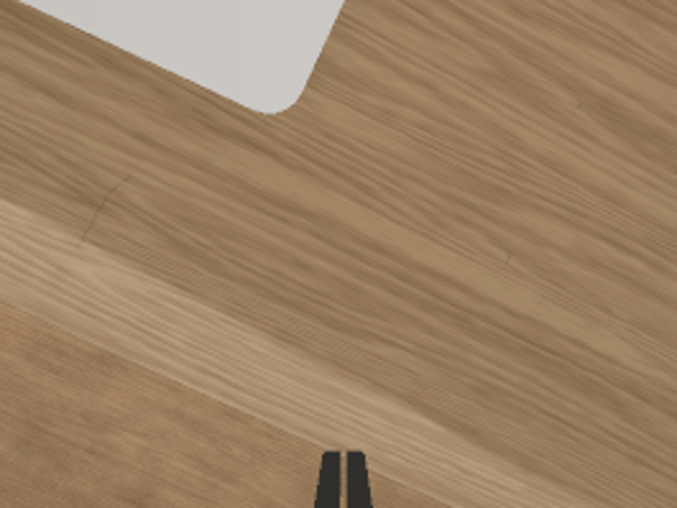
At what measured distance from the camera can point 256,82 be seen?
0.235 meters

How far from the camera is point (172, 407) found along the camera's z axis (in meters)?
1.102

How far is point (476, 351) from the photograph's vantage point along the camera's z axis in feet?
0.886

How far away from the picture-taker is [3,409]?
1.117 metres

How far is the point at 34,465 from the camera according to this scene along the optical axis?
115.2cm

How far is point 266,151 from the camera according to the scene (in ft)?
0.809
